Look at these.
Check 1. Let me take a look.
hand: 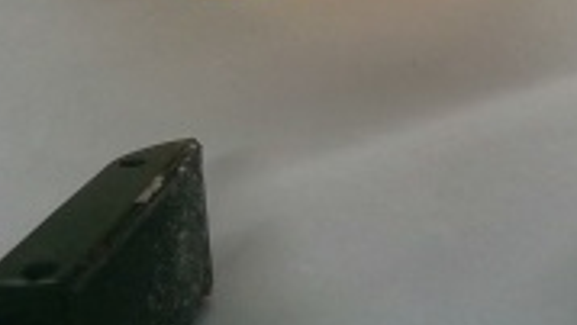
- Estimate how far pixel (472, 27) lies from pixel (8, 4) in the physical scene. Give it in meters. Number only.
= 0.09
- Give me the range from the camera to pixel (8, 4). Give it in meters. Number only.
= 0.14
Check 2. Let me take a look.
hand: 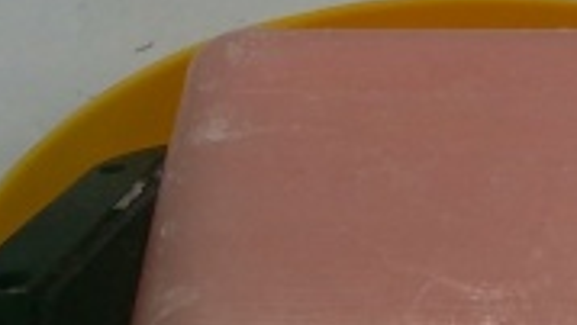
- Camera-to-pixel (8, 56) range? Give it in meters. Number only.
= 0.18
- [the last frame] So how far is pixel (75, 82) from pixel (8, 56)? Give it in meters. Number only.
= 0.02
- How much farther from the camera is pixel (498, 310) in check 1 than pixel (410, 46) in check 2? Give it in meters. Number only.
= 0.02
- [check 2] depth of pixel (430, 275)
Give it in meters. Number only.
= 0.07
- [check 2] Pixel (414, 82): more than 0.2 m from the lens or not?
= No.
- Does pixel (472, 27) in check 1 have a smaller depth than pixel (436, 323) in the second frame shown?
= No.
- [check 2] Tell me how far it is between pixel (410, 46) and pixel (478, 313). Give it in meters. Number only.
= 0.03
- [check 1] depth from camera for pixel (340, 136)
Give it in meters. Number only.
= 0.12
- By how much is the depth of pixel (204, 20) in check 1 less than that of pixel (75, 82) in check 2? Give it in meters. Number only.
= 0.04
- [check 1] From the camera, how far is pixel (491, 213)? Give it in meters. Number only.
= 0.11
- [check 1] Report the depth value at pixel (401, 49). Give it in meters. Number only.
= 0.12
